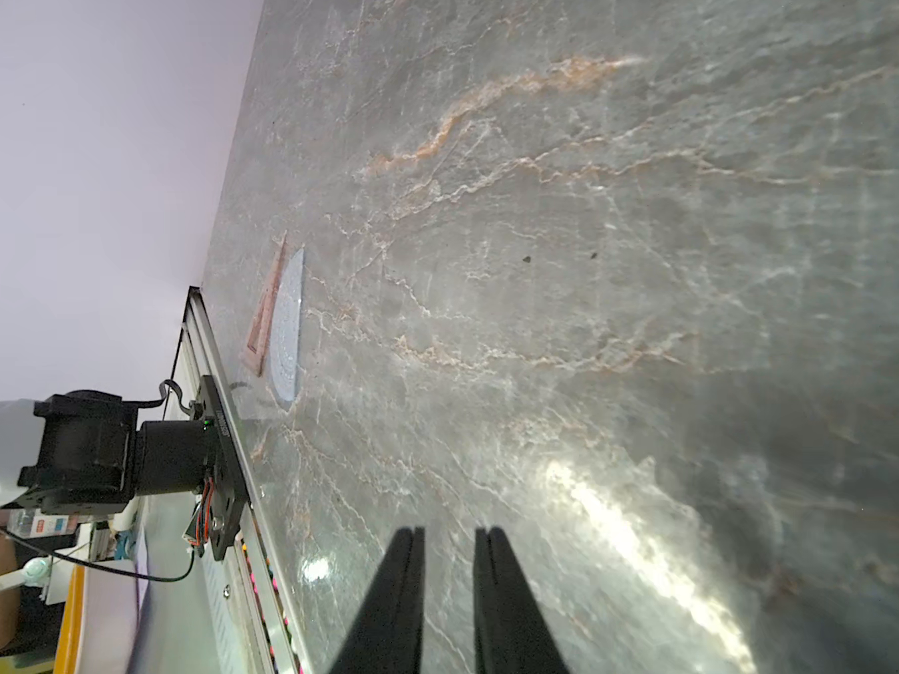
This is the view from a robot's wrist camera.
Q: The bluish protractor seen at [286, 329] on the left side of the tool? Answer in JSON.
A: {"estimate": true}
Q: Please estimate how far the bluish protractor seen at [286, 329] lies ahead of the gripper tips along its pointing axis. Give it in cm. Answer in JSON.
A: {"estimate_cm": 23.4}
